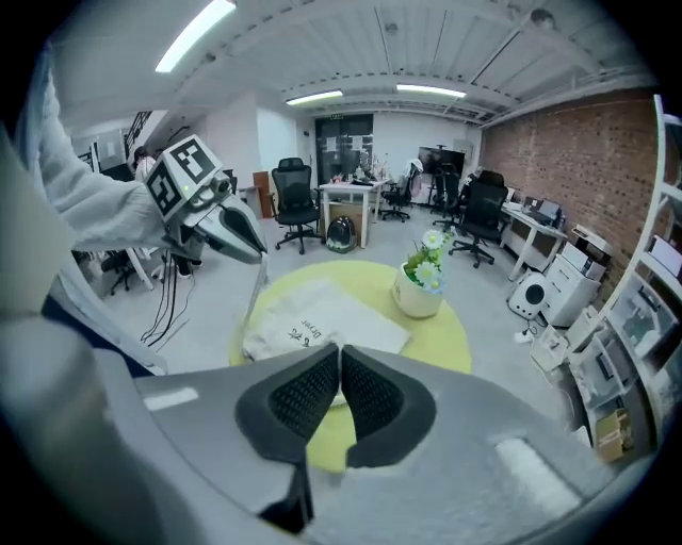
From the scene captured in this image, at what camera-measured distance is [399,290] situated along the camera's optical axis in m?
0.34

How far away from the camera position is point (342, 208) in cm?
193.5

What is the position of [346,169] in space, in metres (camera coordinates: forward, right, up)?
(2.235, 0.110, 1.460)

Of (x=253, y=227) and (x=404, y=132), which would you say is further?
(x=404, y=132)

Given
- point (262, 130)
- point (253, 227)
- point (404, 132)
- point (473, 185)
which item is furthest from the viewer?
point (404, 132)

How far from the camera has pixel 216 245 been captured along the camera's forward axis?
7.36 inches

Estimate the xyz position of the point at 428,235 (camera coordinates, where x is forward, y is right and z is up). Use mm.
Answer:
(271, 163, 55)

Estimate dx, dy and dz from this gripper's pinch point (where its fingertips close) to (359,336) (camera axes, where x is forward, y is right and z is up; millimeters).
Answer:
(177, 44, -79)

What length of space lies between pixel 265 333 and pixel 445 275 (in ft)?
5.92

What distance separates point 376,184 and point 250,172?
269.6 cm

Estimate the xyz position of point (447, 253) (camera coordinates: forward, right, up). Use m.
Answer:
(1.942, 1.449, 0.163)

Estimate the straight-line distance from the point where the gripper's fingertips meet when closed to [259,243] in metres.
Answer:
0.19

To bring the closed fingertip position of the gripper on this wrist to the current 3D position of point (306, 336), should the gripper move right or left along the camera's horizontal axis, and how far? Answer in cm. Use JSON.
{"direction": "left", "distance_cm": 5.5}

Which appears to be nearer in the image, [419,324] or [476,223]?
[419,324]

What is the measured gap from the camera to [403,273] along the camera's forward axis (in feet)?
1.12

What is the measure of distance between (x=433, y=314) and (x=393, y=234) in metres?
2.32

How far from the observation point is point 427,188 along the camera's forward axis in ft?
13.08

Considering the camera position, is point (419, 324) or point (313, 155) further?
point (313, 155)

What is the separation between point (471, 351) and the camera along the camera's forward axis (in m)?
0.83

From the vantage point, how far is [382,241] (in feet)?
7.43

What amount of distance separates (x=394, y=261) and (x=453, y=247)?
1.11 m

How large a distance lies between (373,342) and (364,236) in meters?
1.79

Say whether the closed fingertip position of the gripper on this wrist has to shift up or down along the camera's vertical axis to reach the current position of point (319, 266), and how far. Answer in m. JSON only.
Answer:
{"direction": "up", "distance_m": 0.051}

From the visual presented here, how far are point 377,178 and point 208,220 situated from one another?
117.82 inches

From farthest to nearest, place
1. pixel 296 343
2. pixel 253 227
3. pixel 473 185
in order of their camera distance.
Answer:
pixel 473 185 → pixel 296 343 → pixel 253 227

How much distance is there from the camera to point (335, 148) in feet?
14.03

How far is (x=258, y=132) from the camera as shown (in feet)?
8.07
